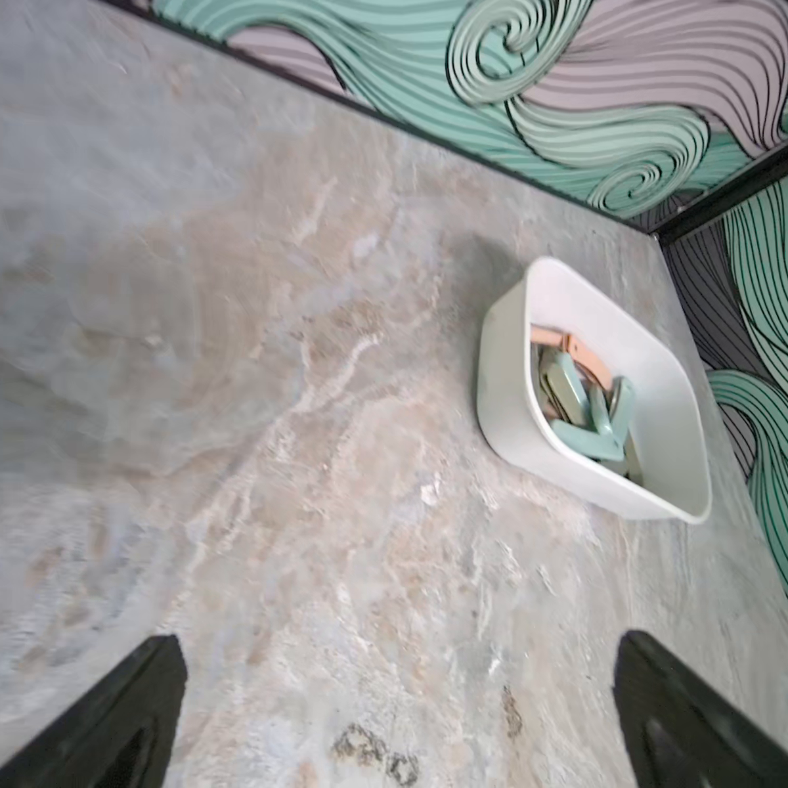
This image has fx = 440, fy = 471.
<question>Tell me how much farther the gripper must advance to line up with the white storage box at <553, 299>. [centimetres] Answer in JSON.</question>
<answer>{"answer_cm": 33.5}</answer>
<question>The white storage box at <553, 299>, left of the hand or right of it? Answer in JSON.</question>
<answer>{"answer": "right"}</answer>
